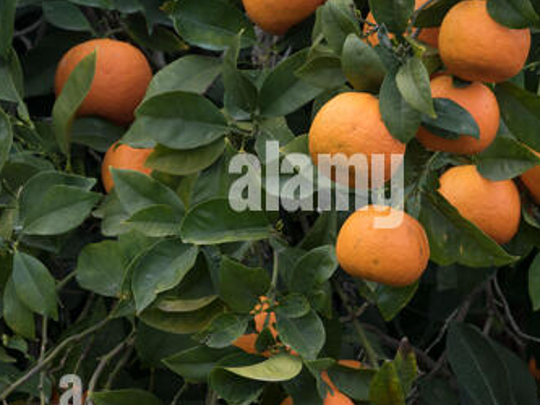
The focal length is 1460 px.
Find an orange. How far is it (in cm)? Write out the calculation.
Pixel: (109, 78)
Opposite edges: (68, 51), (140, 101)
Size in the image = sqrt((140 - 68)^2 + (101 - 51)^2) = 88 px
Physical size: about 7.0 cm
Depth = focal length * physical size / size in the image = 1460 * 7.0 / 88 = 116.1 cm
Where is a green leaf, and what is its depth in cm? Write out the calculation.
Pixel: (72, 99)
Opposite edges: (59, 146), (93, 52)
Size in the image = sqrt((93 - 59)^2 + (146 - 52)^2) = 100 px
Physical size: about 7.7 cm
Depth = focal length * physical size / size in the image = 1460 * 7.7 / 100 = 112.4 cm
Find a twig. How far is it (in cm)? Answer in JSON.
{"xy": [38, 370], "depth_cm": 110.8}
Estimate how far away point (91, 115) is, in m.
1.19
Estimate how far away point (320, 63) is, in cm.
95.0
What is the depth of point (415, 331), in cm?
142.0
